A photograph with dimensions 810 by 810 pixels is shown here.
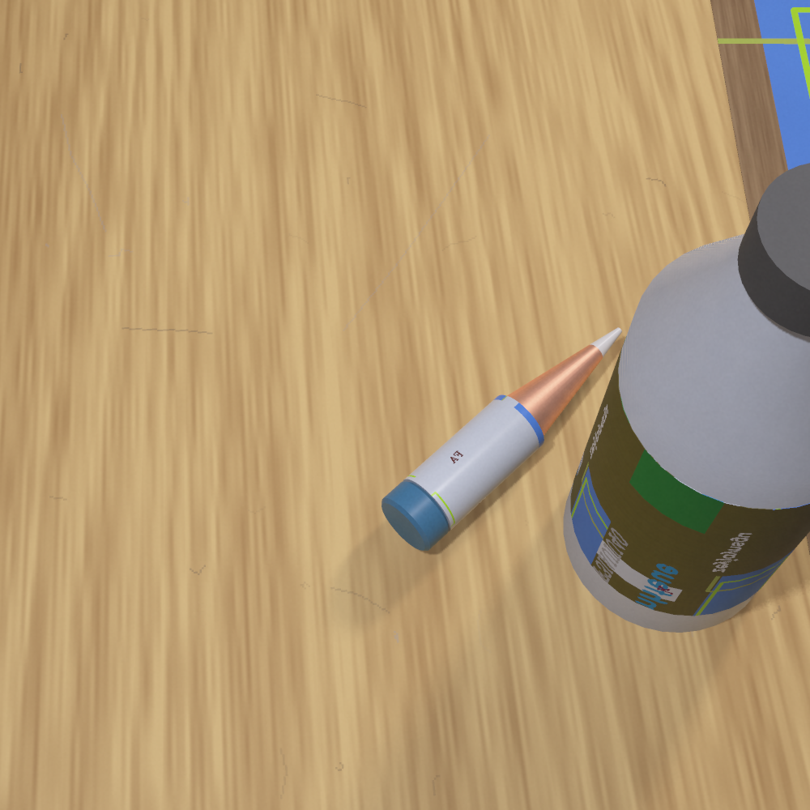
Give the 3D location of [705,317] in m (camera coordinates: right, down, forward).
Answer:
(0.058, -0.017, 0.242)

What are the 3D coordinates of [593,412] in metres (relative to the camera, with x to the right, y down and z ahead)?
(0.055, 0.002, 0.367)

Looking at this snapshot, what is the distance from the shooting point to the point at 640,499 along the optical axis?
11.08 inches

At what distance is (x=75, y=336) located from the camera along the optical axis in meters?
0.374

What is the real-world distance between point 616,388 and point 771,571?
7.0cm

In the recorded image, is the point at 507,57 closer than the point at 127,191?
No

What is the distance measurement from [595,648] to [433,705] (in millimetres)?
46

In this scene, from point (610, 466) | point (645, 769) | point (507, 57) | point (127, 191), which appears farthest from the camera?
point (507, 57)

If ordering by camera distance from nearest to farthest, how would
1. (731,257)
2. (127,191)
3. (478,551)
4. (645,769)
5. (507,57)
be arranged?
(731,257) → (645,769) → (478,551) → (127,191) → (507,57)

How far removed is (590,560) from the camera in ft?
1.078

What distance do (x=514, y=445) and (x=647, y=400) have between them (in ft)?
0.300

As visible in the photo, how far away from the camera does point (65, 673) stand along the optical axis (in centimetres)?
32.8

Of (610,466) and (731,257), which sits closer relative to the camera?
(731,257)

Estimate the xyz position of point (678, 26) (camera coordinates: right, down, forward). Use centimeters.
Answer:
(9.6, -13.3, 43.8)

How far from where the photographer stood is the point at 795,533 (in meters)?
0.280

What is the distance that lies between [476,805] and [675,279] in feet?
0.474

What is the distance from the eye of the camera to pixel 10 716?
322 mm

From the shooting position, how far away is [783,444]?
0.795 feet

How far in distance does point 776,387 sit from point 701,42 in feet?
0.773

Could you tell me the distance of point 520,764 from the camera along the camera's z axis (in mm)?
320

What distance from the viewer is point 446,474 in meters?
0.336

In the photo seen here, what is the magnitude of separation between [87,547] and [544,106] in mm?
208
